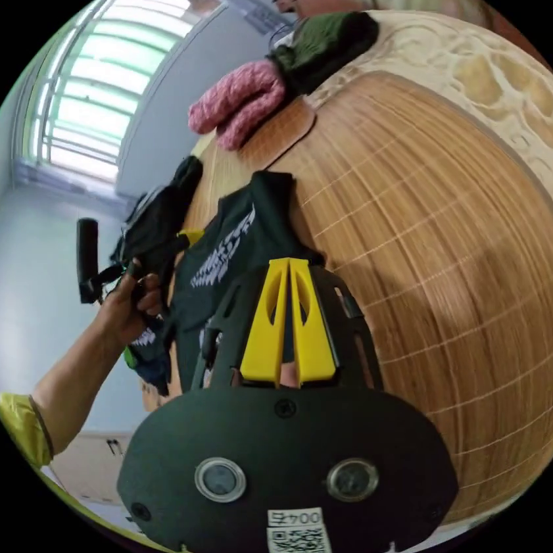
pixel (187, 185)/pixel (208, 237) closer to camera = pixel (208, 237)
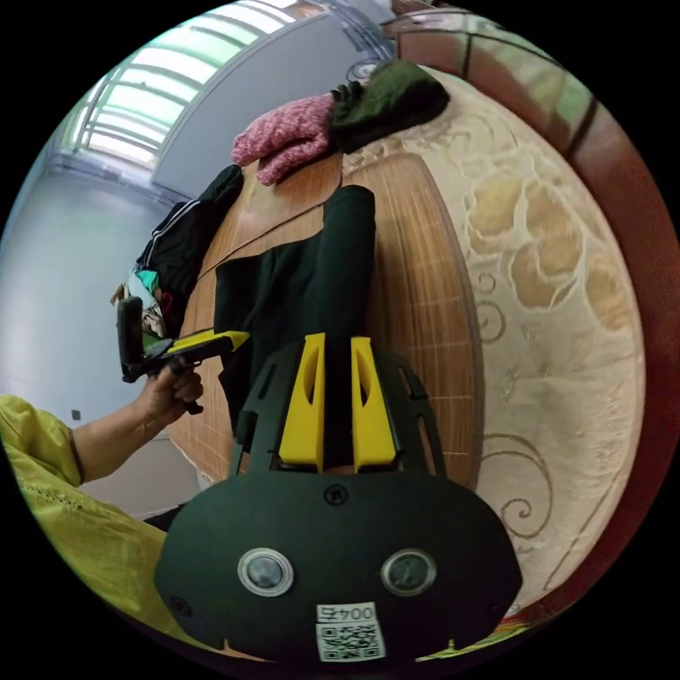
pixel (324, 195)/pixel (432, 399) closer to camera = pixel (432, 399)
